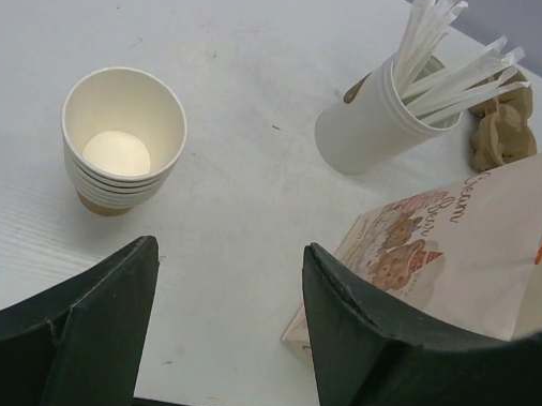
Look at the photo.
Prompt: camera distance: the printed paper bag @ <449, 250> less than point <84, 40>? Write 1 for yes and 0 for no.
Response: 1

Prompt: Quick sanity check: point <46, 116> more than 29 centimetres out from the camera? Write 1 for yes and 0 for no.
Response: 1

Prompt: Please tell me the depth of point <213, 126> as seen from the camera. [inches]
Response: 20.4 inches

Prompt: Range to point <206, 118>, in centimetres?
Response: 51.8 centimetres

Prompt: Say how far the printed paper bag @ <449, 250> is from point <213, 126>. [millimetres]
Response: 304 millimetres

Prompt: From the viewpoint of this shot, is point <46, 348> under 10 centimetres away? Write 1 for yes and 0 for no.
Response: 1

